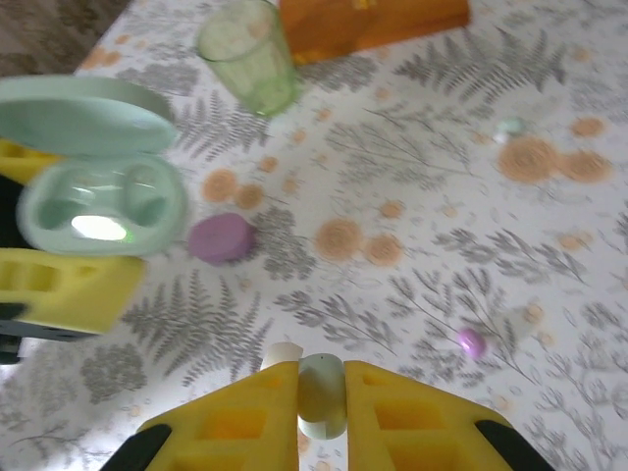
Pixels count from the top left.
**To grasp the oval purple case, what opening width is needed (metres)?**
0.062m

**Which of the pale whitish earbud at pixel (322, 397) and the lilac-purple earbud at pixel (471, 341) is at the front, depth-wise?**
The pale whitish earbud

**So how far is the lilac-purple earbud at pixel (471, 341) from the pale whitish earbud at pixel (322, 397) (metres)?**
0.204m

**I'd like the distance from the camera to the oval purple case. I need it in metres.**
0.344m

